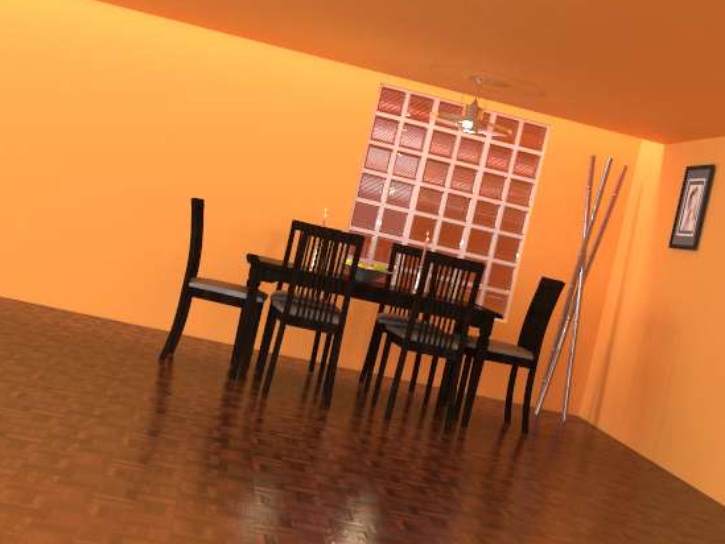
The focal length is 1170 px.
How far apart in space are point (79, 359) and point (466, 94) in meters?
2.69

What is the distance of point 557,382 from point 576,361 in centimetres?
17

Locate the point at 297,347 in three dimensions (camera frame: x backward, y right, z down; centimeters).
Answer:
(-703, -38, 45)

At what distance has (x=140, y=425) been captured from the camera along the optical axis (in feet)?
13.4

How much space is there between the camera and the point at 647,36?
160 inches

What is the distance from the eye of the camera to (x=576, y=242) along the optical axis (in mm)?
7178

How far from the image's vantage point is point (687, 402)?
5680 mm

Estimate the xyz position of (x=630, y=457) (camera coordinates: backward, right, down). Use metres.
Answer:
(-5.93, 1.37, 0.95)

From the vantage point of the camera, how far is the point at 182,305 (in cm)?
575

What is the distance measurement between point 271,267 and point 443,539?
2376mm

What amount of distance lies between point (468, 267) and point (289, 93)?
206 cm

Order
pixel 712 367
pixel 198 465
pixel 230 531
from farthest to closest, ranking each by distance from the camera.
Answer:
pixel 712 367 > pixel 198 465 > pixel 230 531

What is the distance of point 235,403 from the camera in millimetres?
4962

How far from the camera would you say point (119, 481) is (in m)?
3.28

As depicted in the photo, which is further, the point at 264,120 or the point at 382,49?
the point at 264,120

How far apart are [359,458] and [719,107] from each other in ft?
7.47

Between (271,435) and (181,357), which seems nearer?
(271,435)

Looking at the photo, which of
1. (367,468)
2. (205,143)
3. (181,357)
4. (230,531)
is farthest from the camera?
(205,143)

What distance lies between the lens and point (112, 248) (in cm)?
688

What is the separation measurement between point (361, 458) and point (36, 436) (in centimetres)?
124

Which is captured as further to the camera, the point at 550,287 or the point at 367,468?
the point at 550,287

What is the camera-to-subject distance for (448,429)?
5.47 m

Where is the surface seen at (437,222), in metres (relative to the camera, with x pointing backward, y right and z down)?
(-7.09, 0.46, -0.30)
